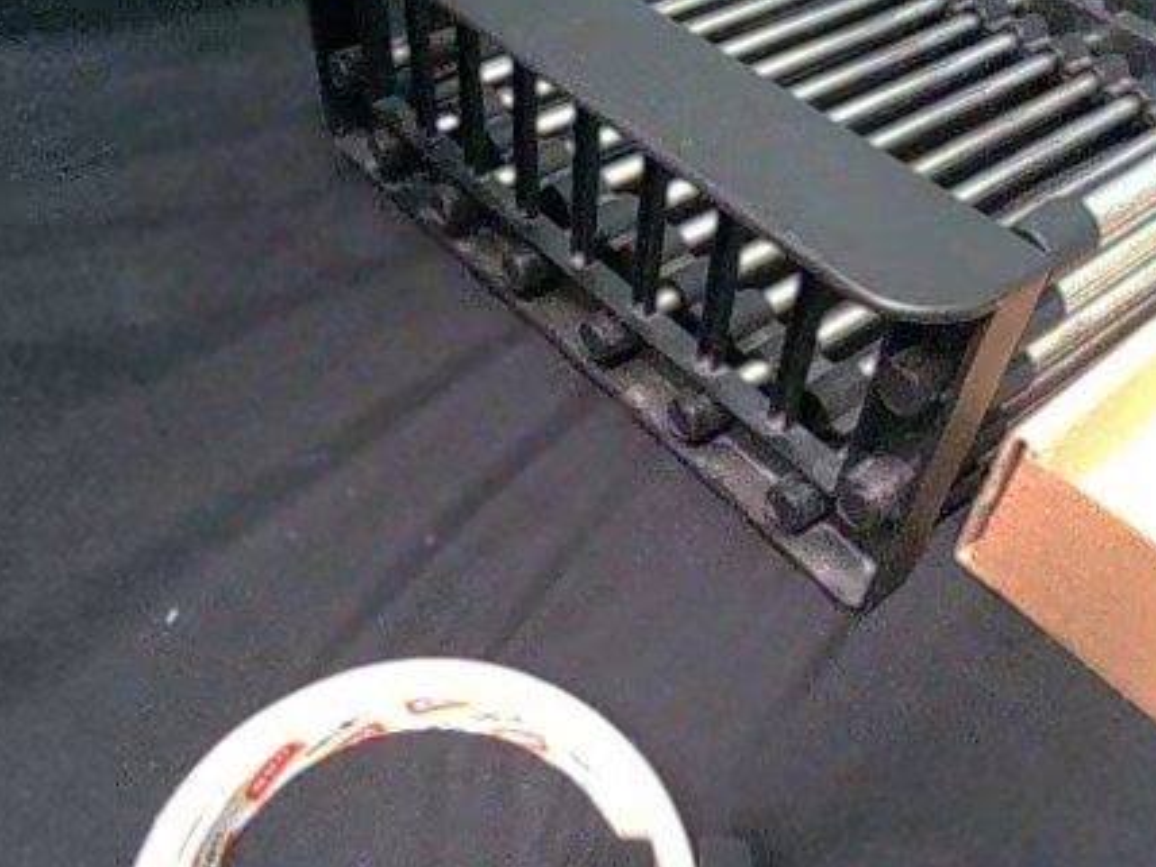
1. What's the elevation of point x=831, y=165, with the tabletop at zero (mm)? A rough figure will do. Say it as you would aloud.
eighty-nine millimetres
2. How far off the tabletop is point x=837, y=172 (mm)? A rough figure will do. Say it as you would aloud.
eighty-nine millimetres
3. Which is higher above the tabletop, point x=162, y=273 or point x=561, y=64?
point x=561, y=64
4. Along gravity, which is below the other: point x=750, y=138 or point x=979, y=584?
point x=979, y=584
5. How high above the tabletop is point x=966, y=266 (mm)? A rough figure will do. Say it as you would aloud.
eighty-nine millimetres
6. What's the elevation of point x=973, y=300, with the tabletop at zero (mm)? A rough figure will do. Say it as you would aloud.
eighty-eight millimetres
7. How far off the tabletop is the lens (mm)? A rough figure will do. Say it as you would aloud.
one hundred eighty-four millimetres
